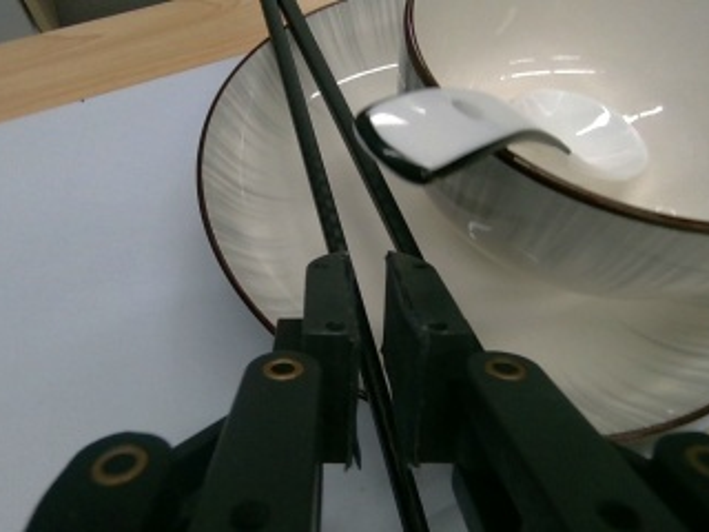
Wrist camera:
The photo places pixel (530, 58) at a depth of 155 mm.
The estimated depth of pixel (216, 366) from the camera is 145 mm.
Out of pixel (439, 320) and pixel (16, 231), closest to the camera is pixel (439, 320).
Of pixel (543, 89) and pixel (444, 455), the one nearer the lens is pixel (444, 455).
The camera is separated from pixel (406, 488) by 91 mm.
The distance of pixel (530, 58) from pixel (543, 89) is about 11 mm.
